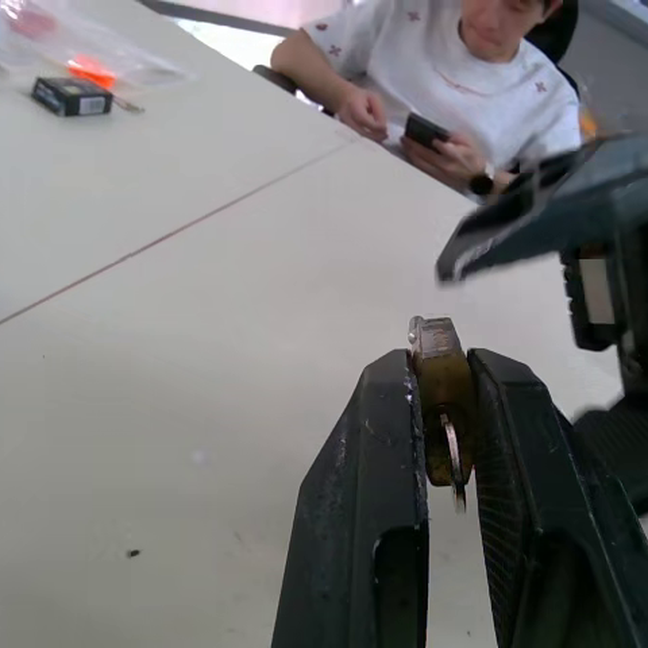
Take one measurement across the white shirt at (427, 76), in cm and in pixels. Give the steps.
Real size ≈ 46.5 cm
Edge pixels: (330, 61), (578, 101)
Size in the image = √((578 - 330)² + (101 - 61)²) = 251 px
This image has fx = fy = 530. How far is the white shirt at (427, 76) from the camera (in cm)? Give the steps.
Distance from the camera = focal length × real size / size in the image = 530 × 46.5 / 251 = 98.2 cm
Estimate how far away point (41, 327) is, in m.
0.222
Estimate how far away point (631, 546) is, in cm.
6.0
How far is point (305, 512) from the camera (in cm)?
6.4
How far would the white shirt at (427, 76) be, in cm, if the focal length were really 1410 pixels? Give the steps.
Distance from the camera = focal length × real size / size in the image = 1410 × 46.5 / 251 = 261.2 cm
